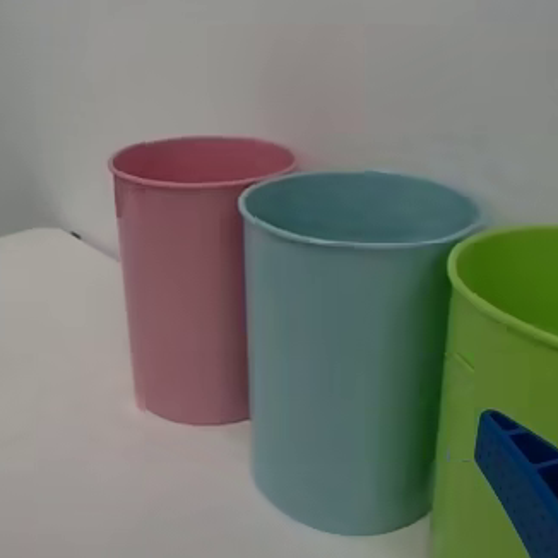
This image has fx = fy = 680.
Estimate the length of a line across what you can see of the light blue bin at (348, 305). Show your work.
Actual span: about 26.6 cm
Edge pixels: (358, 173), (368, 533)
Span in the image = sqrt((368 - 358)^2 + (533 - 173)^2) = 360 px
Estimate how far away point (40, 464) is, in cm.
55.0
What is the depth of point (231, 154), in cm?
64.5
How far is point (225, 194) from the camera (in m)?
0.506
